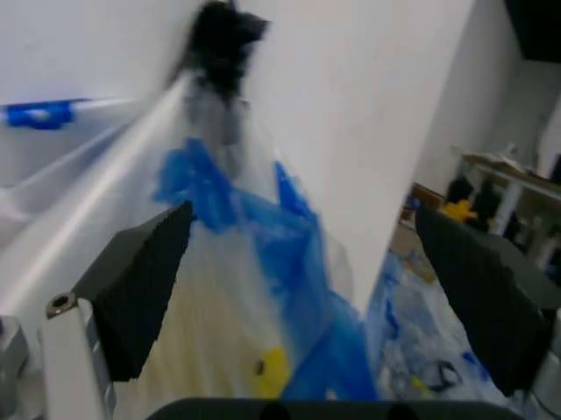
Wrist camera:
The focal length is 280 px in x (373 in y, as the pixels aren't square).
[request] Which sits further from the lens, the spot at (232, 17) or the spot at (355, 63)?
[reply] the spot at (355, 63)
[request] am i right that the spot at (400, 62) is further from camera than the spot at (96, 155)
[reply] yep
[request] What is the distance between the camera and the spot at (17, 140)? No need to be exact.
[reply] about 206 mm
